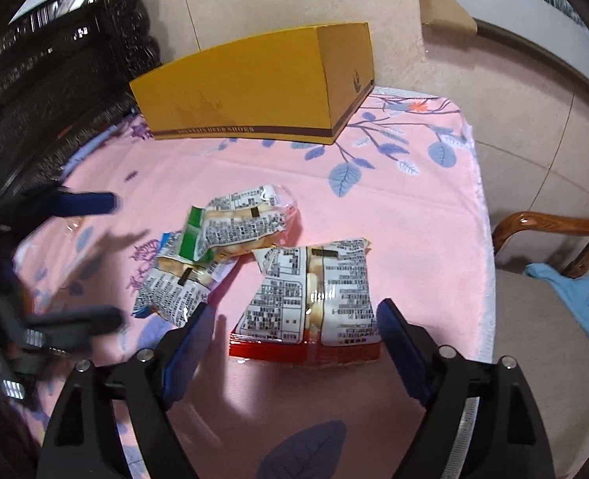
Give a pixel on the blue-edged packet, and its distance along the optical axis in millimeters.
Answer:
[173, 290], 131 millimeters

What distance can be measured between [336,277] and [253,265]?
5.9 centimetres

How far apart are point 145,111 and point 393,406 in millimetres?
465

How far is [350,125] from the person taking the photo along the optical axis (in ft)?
0.828

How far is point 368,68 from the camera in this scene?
0.942 ft

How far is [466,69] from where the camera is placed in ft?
0.824

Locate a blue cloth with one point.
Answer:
(574, 298)

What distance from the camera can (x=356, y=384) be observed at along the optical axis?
0.098m

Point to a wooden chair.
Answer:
(554, 227)

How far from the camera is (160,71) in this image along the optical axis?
22.4 centimetres

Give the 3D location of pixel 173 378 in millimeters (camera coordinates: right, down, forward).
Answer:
(-41, 47, 65)

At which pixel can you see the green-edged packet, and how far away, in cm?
(240,223), 14.5 cm

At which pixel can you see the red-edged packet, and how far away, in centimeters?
(311, 298), 10.5 centimeters

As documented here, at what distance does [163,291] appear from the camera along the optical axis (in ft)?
0.428

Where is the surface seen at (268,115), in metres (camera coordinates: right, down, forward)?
(-0.027, -0.130, 0.228)

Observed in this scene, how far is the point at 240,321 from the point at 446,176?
195 mm

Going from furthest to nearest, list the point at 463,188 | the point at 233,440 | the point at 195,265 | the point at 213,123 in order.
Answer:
the point at 213,123 > the point at 463,188 > the point at 195,265 > the point at 233,440

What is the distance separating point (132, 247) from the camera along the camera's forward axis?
184 millimetres

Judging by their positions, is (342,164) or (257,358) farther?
(342,164)

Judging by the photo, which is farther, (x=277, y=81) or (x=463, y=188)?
(x=277, y=81)

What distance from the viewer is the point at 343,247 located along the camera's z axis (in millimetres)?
120

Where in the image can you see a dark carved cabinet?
(43,82)

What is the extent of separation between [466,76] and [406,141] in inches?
9.96
